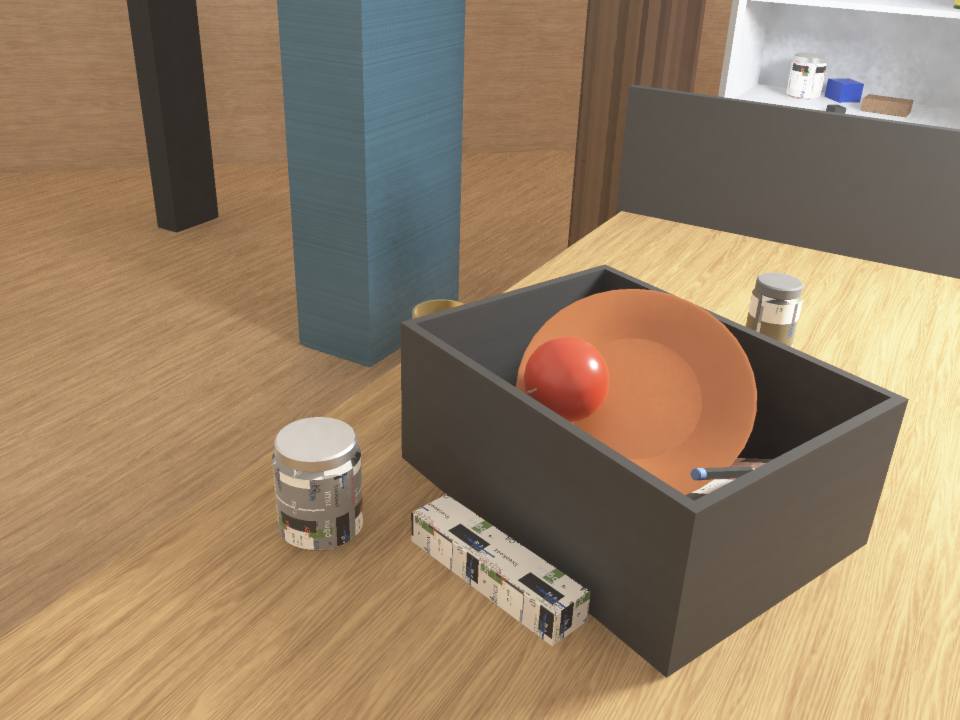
[request] Work out how far the surface at (795, 552) is from the camera's viewpoint.
(1) 5555 mm
(2) 1555 mm
(3) 823 mm
(4) 2939 mm
[reply] 3
[request] Tell me the distance between the camera and the plate @ (662, 381).
(1) 316 mm
(2) 540 mm
(3) 922 mm
[reply] 3
[request] How far away does the box @ (501, 569) sit from the point where this was shot?
(1) 493 mm
(2) 818 mm
[reply] 2
[request] Please estimate how far the box @ (501, 569) lies from the jar @ (318, 483).
(1) 353 mm
(2) 186 mm
[reply] 2
[request] Less than 1700 mm between the lens and the pencil @ (719, 473)?
(1) Yes
(2) No
[reply] 1
[request] Does the camera see the jar @ (318, 483) from a shorter distance than the surface at (719, 304)?
(1) Yes
(2) No
[reply] 1
[request] Is the surface at (159, 507) more in the foreground than the surface at (846, 472)?
(1) No
(2) Yes
[reply] 1
